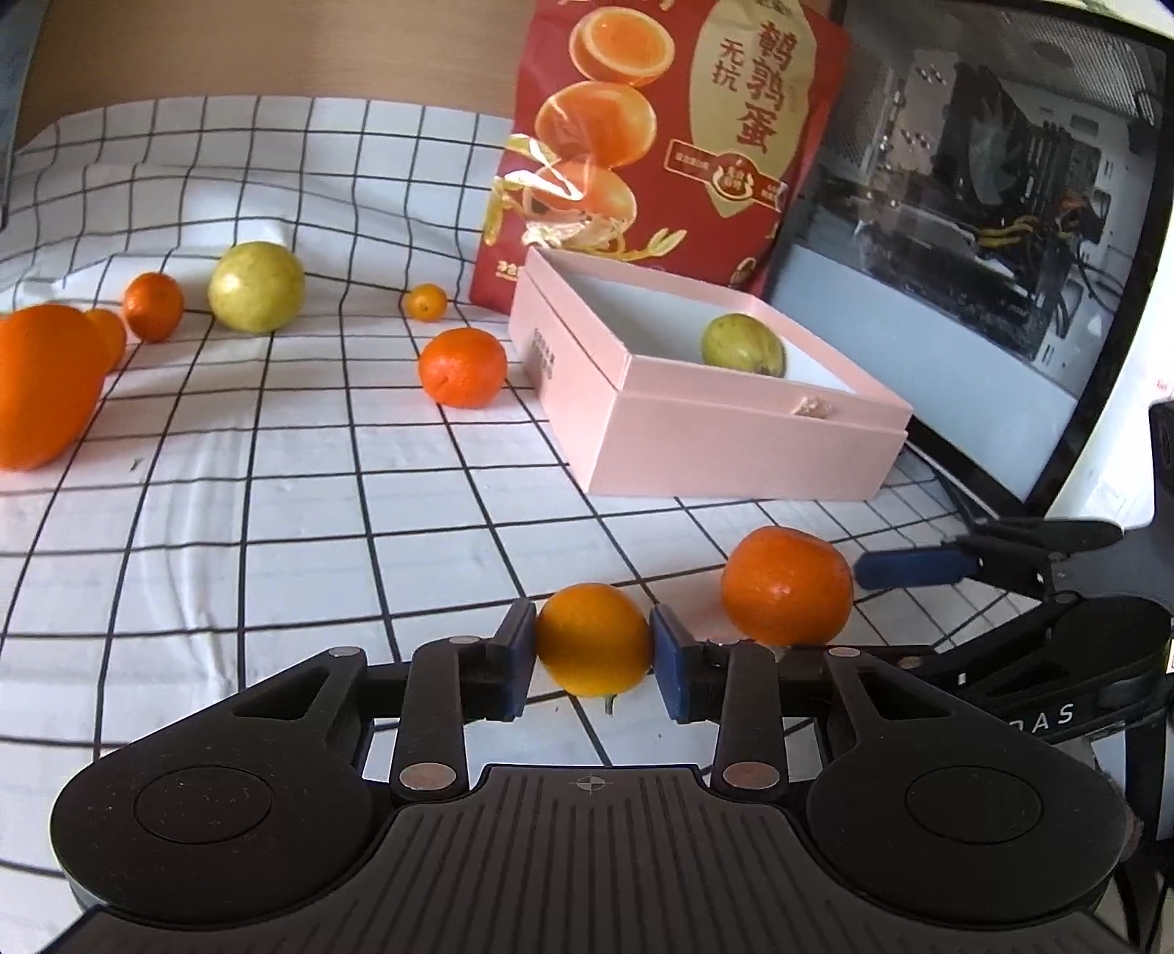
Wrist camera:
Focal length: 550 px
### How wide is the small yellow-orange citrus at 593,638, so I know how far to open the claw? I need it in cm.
3.2 centimeters.

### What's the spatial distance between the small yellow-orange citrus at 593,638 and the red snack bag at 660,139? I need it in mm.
378 millimeters.

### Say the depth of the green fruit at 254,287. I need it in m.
0.272 meters.

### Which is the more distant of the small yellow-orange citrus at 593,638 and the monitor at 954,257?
The monitor.

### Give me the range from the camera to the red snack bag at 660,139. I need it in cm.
35.6 centimeters.

